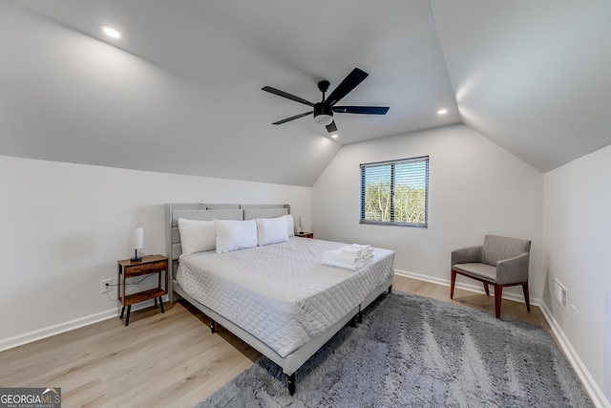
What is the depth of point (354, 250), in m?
2.539
